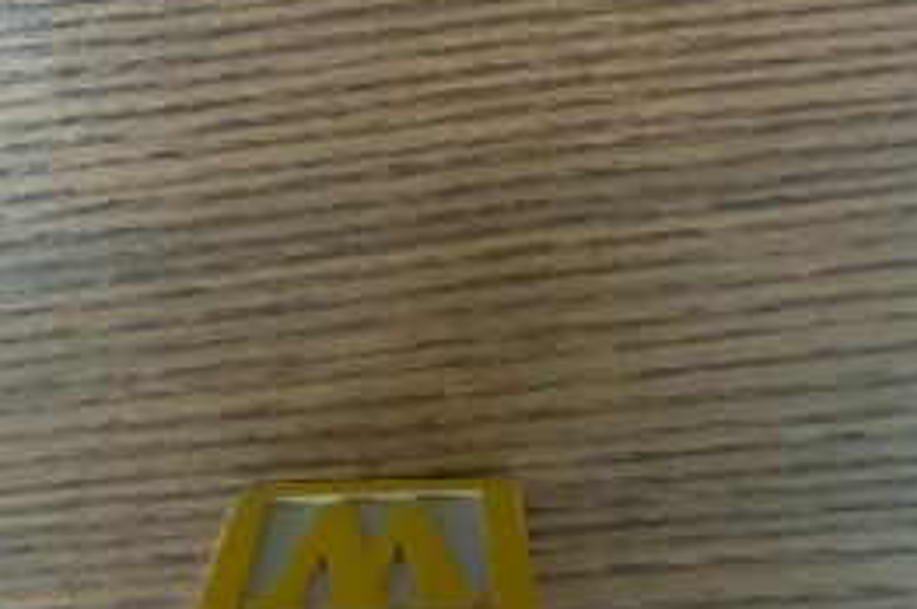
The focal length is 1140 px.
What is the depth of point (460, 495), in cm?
11.8
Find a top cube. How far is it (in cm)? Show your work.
Location: (369, 593)
Edges: (206, 595), (530, 573)
Size in pixels = √((530 − 206)² + (595 − 573)²) = 325 px
Real size ≈ 3.0 cm
Distance = focal length × real size ÷ size in pixels = 1140 × 3.0 ÷ 325 = 10.5 cm
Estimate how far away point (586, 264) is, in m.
0.114
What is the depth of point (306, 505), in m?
0.117
